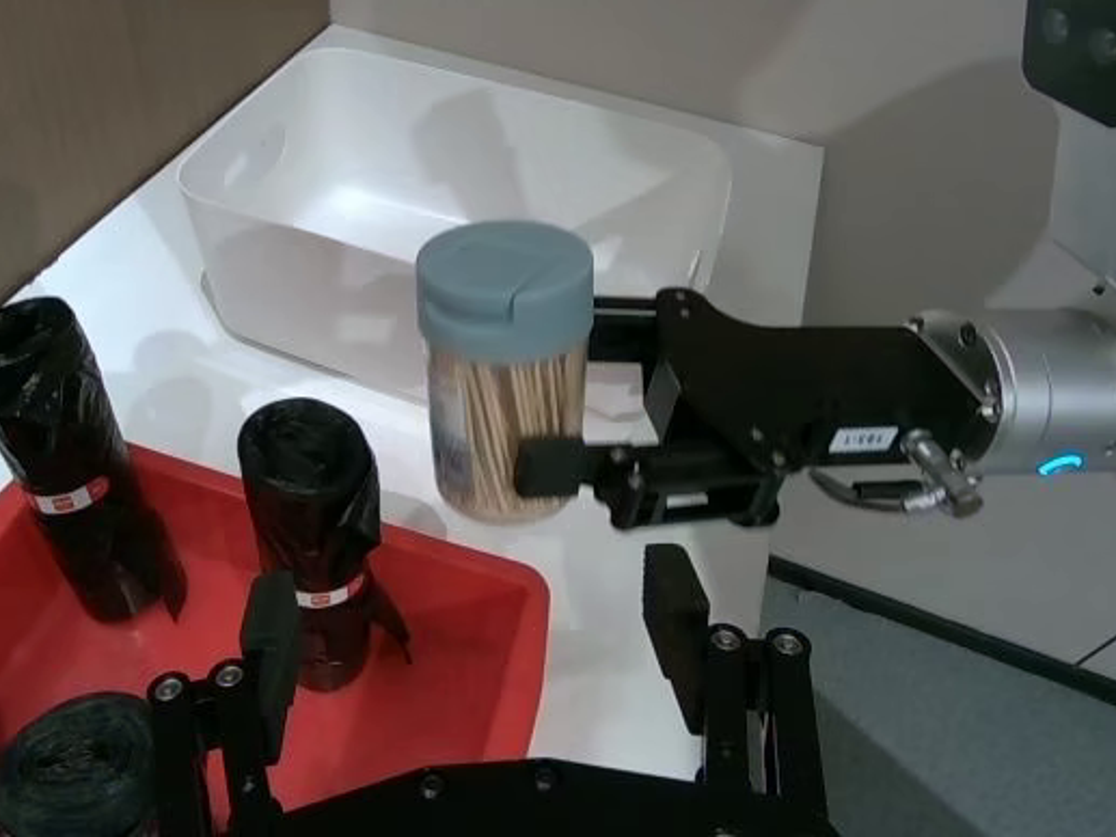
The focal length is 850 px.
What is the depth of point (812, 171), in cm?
71.7
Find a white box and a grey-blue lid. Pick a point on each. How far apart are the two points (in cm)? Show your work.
White box: pixel (376, 145), depth ~ 62.8 cm
Grey-blue lid: pixel (506, 287), depth ~ 21.9 cm
Difference across the image ~ 13.0 cm
Depth difference = 62.8 - 21.9 = 40.9 cm
Straight-line distance = sqrt(difference across the image**2 + depth difference**2) = sqrt(13.0**2 + 40.9**2) = 42.9 cm
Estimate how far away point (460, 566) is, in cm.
35.9
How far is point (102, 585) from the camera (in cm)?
38.2
